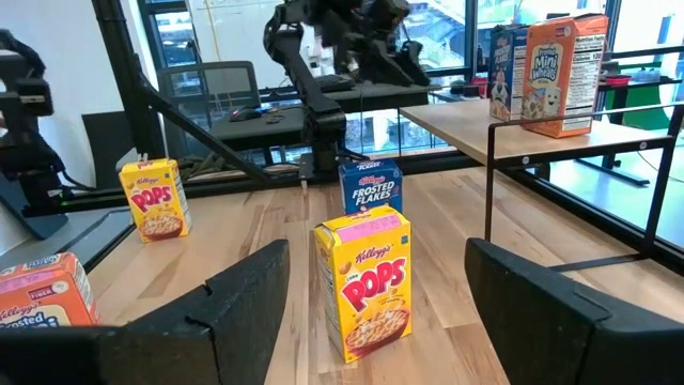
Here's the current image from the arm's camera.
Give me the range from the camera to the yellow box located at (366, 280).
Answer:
28.7 cm
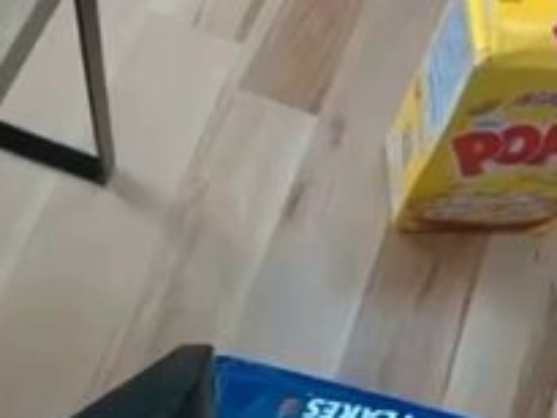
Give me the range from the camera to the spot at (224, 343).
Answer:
34.9 cm
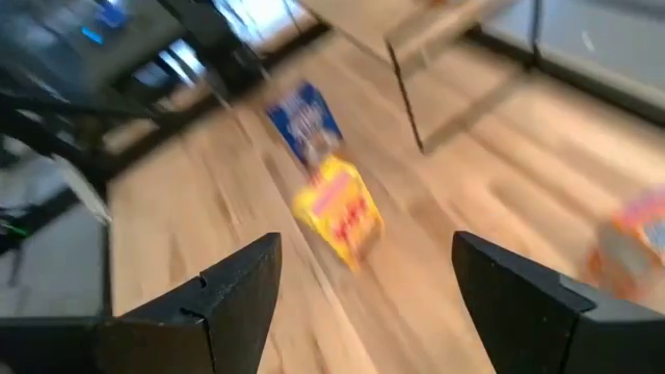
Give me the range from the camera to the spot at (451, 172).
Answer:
44.2 cm
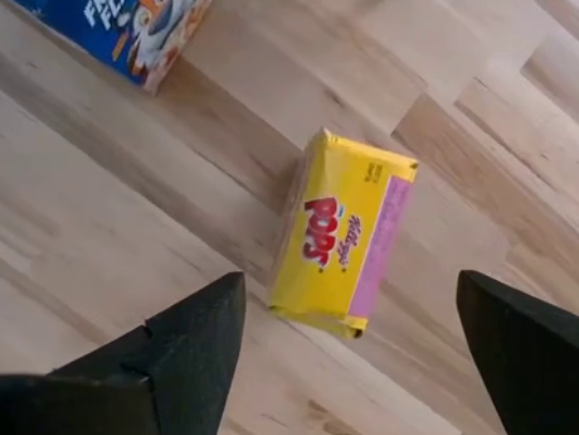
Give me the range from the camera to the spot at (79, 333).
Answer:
28.2 cm
